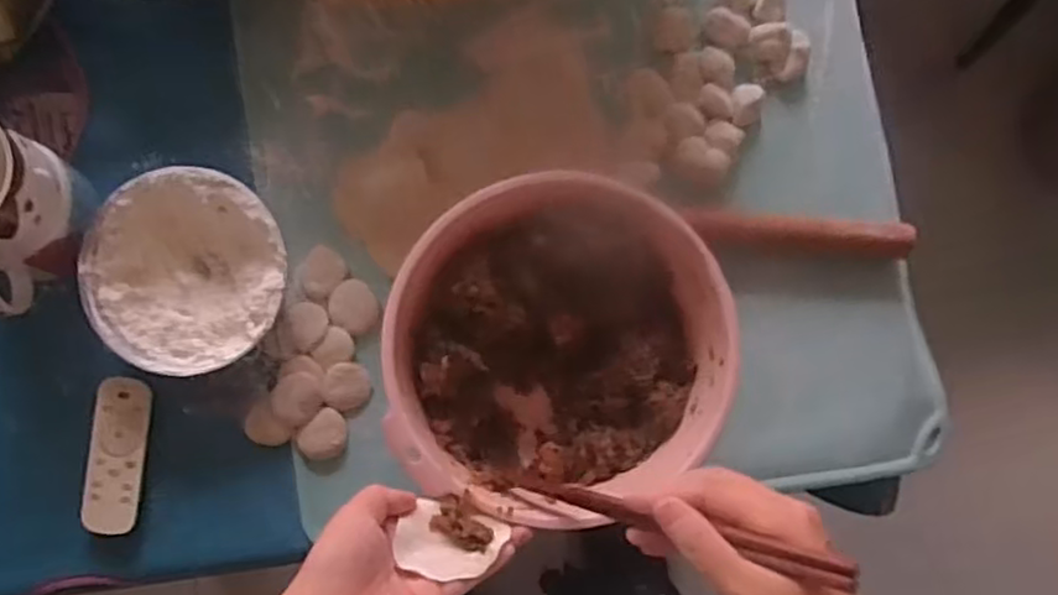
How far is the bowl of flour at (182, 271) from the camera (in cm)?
57.0
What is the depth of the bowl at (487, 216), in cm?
54.5
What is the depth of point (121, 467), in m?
0.573
